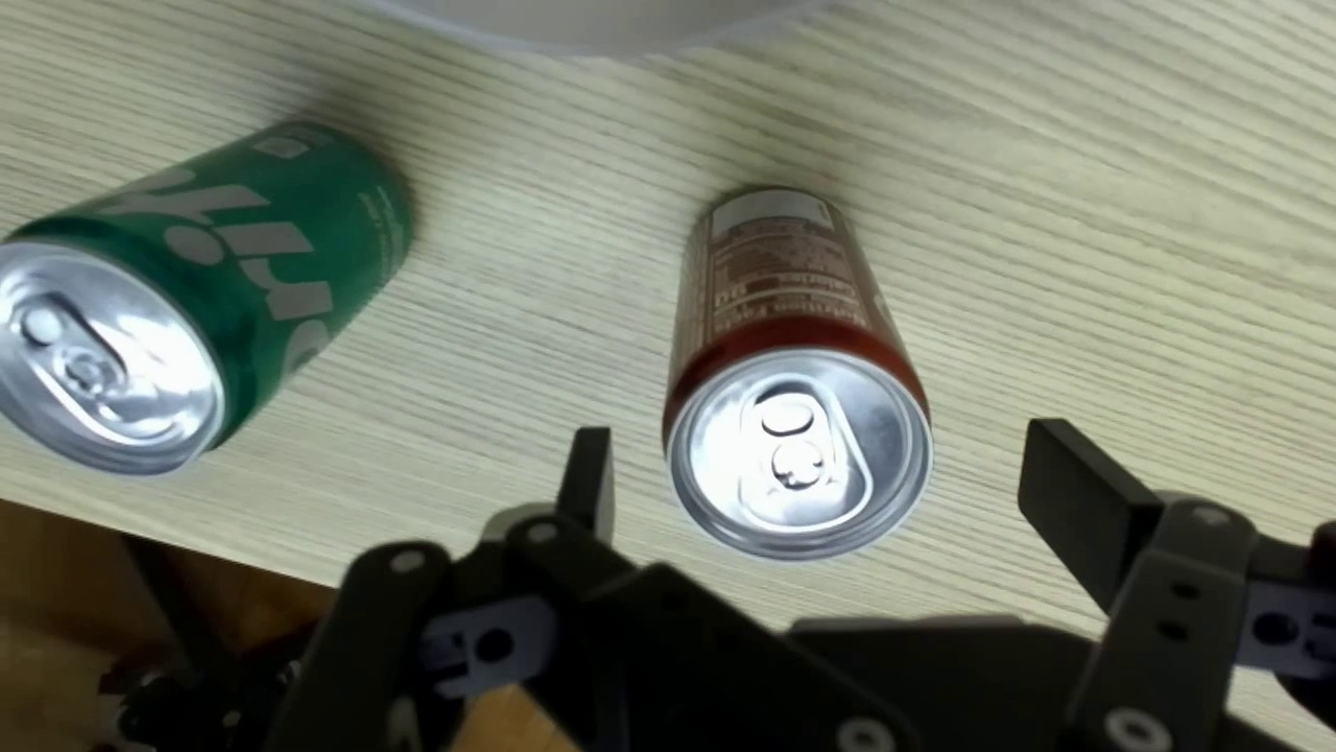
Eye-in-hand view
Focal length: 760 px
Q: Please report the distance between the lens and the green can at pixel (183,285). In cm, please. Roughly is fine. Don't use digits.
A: fifteen centimetres
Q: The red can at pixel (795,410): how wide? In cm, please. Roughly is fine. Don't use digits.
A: five centimetres
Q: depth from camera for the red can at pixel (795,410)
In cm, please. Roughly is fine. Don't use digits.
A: fifteen centimetres
